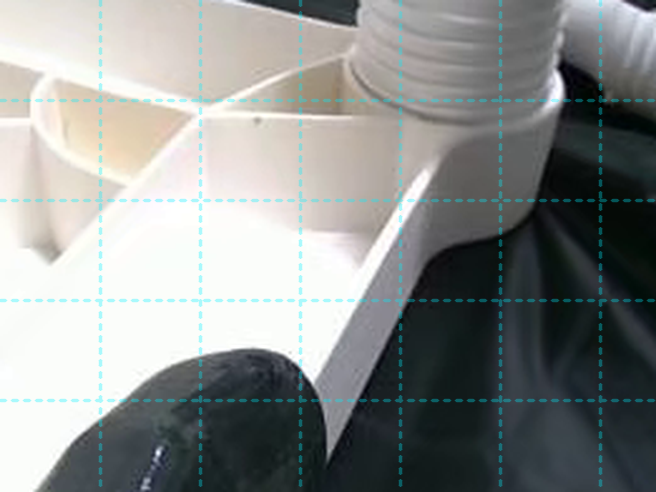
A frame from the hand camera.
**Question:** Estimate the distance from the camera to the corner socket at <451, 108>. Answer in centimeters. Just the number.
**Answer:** 23.7

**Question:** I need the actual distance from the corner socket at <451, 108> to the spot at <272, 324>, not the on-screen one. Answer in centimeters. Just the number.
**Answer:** 6.5

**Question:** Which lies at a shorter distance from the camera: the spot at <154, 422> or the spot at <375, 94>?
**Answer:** spot at <154, 422>

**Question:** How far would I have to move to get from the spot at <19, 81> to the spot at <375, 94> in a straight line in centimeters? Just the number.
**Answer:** 8.2

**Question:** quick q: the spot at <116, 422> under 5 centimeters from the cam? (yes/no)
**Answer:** No.

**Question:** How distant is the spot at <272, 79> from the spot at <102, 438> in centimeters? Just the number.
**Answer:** 18.7

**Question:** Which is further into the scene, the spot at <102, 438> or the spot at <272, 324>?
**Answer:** spot at <272, 324>

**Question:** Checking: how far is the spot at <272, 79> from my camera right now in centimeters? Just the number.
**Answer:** 25.6

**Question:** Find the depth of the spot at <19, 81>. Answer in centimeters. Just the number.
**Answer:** 24.9

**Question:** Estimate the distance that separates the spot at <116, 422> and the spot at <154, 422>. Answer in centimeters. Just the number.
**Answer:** 0.4

